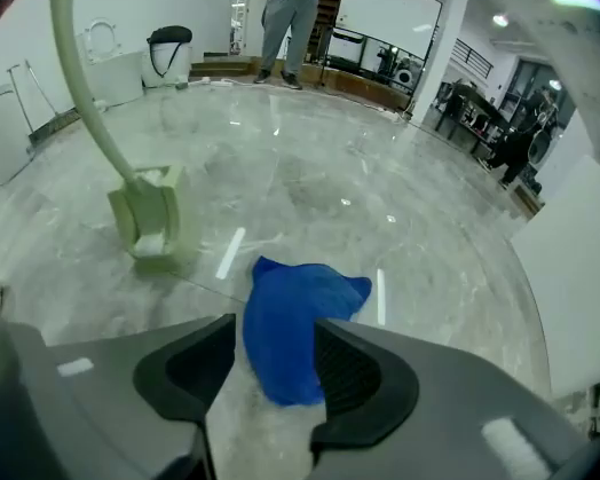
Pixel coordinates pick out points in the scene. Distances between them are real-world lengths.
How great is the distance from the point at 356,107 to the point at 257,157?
141.2 centimetres

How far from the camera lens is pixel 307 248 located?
28.0cm

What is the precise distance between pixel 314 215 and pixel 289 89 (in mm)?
1589

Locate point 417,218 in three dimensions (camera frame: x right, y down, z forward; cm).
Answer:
(30.2, -5.3, 40.7)

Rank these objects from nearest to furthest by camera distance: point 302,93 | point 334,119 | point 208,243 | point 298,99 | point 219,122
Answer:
point 208,243, point 219,122, point 334,119, point 298,99, point 302,93

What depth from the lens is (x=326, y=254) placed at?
0.281 metres

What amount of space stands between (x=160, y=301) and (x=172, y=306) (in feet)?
0.061

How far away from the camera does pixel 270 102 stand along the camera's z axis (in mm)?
824

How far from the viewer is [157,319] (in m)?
0.162

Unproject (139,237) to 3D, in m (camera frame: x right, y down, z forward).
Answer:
(-0.207, -0.001, 0.168)

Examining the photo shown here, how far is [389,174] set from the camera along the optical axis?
0.517 metres

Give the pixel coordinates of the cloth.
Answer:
(295, 331)

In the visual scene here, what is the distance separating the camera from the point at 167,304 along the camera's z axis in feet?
0.577

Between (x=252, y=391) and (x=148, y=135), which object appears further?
(x=148, y=135)

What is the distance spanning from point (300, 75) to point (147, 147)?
269.6 centimetres

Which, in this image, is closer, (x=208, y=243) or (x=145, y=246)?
(x=145, y=246)

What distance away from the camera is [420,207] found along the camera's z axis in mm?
444

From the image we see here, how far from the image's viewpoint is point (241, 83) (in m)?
1.256
